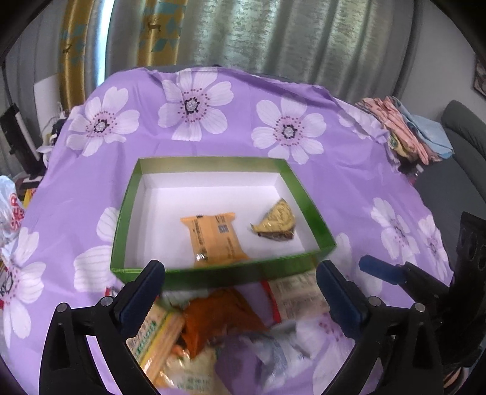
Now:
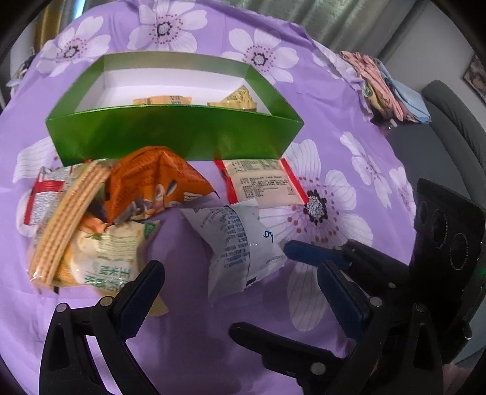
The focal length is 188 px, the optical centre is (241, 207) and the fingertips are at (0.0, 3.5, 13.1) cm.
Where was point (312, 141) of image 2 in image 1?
[345, 234]
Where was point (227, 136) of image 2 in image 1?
[272, 266]
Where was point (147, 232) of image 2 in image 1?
[218, 355]
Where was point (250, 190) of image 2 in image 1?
[291, 311]
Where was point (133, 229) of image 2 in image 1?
[208, 354]
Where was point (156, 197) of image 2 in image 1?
[222, 331]
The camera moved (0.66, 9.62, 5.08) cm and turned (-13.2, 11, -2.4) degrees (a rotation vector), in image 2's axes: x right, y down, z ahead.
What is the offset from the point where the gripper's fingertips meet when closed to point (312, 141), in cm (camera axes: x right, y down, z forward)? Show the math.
In image 1: (345, 234)
Lens distortion: too large to triangulate
Depth ≈ 30.3 cm
Right of the camera ≈ 12.7 cm
Down from the camera ≈ -11.9 cm
From the fingertips = (right, down, depth) − fingertips = (12.7, -11.9, 30.3) − (0.0, 3.5, 13.1) = (12.7, -15.4, 17.2) cm
If I closed now, would that point be between the fingertips? no
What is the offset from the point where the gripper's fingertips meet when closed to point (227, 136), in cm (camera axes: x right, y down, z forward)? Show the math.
In image 1: (272, 266)
Lens distortion: too large to triangulate
Depth ≈ 17.9 cm
Right of the camera ≈ -1.4 cm
Down from the camera ≈ -7.1 cm
From the fingertips = (right, down, depth) − fingertips = (-1.4, -7.1, 17.9) − (0.0, 3.5, 13.1) = (-1.4, -10.6, 4.8) cm
If I closed now, would that point be between the fingertips? no
